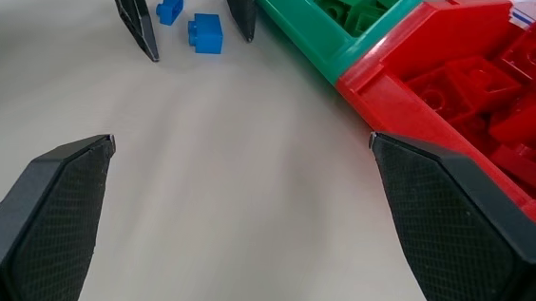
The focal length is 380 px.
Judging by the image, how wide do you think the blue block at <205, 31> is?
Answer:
approximately 26 mm
